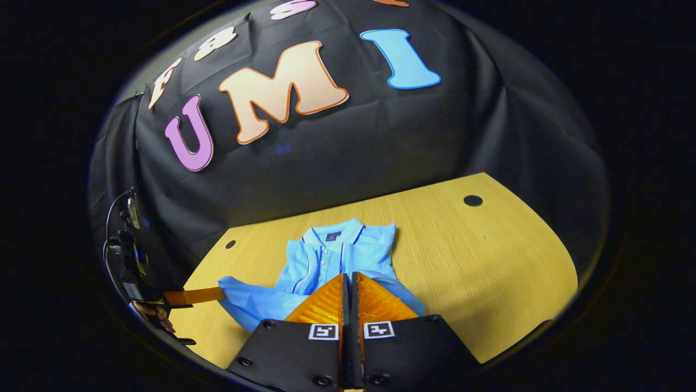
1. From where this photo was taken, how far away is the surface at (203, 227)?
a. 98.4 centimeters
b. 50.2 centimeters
b
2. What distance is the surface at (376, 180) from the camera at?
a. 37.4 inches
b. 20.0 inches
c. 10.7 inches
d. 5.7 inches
b
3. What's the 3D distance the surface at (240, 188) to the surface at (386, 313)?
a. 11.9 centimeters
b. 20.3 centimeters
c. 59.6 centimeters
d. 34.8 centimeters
c
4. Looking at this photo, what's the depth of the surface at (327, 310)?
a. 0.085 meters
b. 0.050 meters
a
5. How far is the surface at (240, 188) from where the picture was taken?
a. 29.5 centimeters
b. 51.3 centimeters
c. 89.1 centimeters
b
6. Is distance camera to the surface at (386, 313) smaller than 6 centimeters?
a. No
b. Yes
a
